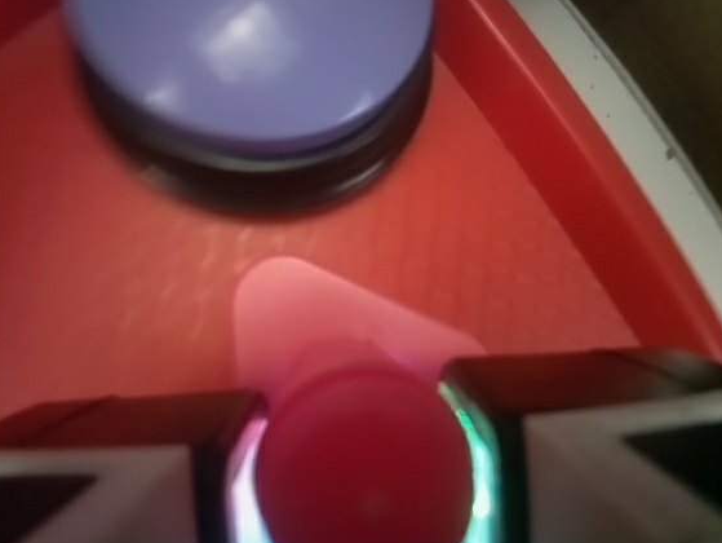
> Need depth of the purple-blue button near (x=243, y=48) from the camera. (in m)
0.075 meters
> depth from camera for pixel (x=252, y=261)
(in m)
0.108 meters
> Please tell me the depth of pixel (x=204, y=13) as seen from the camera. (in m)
0.074 meters
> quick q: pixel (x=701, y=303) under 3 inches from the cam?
no
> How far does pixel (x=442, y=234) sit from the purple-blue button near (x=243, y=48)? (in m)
0.069 meters
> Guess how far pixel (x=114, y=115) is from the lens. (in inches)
3.4 inches
